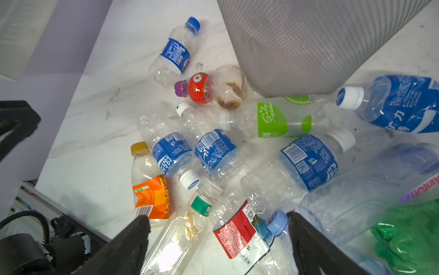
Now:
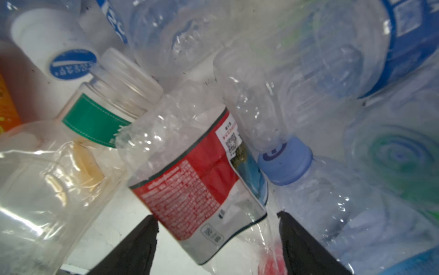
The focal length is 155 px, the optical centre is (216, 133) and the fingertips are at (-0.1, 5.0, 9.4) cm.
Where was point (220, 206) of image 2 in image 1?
[247, 243]
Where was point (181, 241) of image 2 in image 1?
[231, 259]
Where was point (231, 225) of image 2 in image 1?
[254, 254]
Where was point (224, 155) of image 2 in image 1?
[247, 220]
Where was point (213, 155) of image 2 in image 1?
[242, 219]
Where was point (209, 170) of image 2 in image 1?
[241, 226]
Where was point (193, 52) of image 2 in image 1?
[232, 177]
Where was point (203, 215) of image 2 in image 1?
[240, 247]
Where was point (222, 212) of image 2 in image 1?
[248, 246]
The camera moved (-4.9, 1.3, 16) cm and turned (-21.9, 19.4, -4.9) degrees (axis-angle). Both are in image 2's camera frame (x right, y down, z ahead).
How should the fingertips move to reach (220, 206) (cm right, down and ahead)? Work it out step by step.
Same point in image 1: (247, 243)
Lens distortion: small, but non-square pixels can throw off triangulation
Depth by eye ≈ 8.7 cm
Right of the camera ≈ 0.2 cm
Down from the camera ≈ 3.8 cm
Offset = (right, down, depth) - fingertips = (0.2, 3.8, 8.7) - (-0.1, 5.0, 9.4) = (0.3, -1.2, -0.7) cm
Between the fingers? maybe
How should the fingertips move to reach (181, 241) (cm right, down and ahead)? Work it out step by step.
Same point in image 1: (231, 259)
Lens distortion: small, but non-square pixels can throw off triangulation
Depth by eye ≈ 8.4 cm
Right of the camera ≈ -1.9 cm
Down from the camera ≈ 5.5 cm
Offset = (right, down, depth) - fingertips = (-1.9, 5.5, 8.4) - (-0.1, 5.0, 9.4) = (-1.8, 0.5, -1.0) cm
Between the fingers? yes
